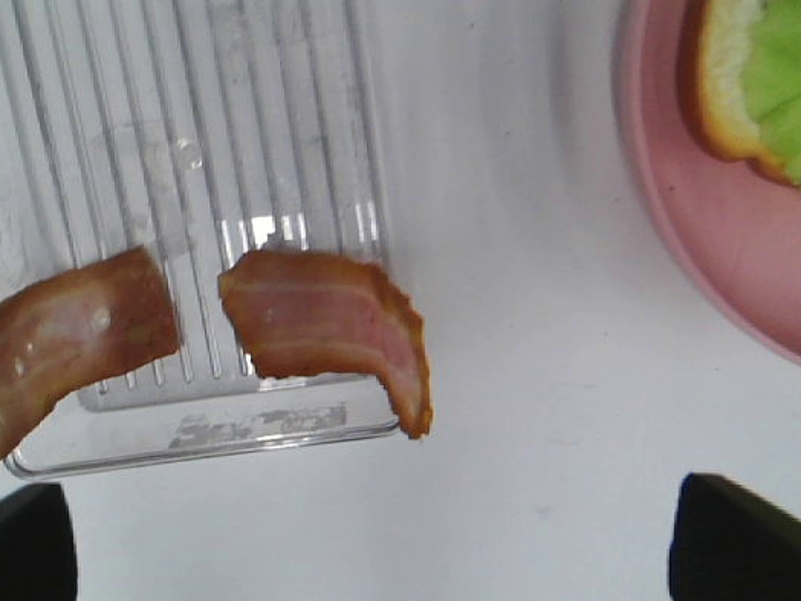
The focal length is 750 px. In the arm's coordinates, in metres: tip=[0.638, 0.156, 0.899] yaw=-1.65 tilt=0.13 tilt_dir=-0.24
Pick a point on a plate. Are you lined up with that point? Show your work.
Plate: at (765, 251)
Going straight down, the gripper lands at: (357, 318)
Error right in the picture ≈ 0.148 m
Error up in the picture ≈ 0.026 m
Picture right, in the arm's axes = (cos(yaw), sin(yaw)) = (cos(-1.65), sin(-1.65)) = (-0.079, -0.997)
Picture up, in the arm's axes = (-sin(yaw), cos(yaw)) = (0.997, -0.079)
Move = error right × picture right + error up × picture up = 0.148 × (-0.079, -0.997) + 0.026 × (0.997, -0.079) = (0.014, -0.150) m
Target = tip + move = (0.638, 0.156) + (0.014, -0.150) = (0.652, 0.006) m
Distance to move = √(0.014² + (-0.150)²) = 0.151 m
Lined up (within 0.02 m)? 0.151 ≥ 0.02, so no
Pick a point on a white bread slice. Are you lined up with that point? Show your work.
White bread slice: at (731, 133)
Going straight down, the gripper lands at: (357, 318)
Error right in the picture ≈ 0.123 m
Error up in the picture ≈ 0.066 m
Picture right, in the arm's axes = (cos(yaw), sin(yaw)) = (cos(-1.65), sin(-1.65)) = (-0.079, -0.997)
Picture up, in the arm's axes = (-sin(yaw), cos(yaw)) = (0.997, -0.079)
Move = error right × picture right + error up × picture up = 0.123 × (-0.079, -0.997) + 0.066 × (0.997, -0.079) = (0.056, -0.128) m
Target = tip + move = (0.638, 0.156) + (0.056, -0.128) = (0.694, 0.028) m
Distance to move = √(0.056² + (-0.128)²) = 0.140 m
Lined up (within 0.02 m)? 0.140 ≥ 0.02, so no
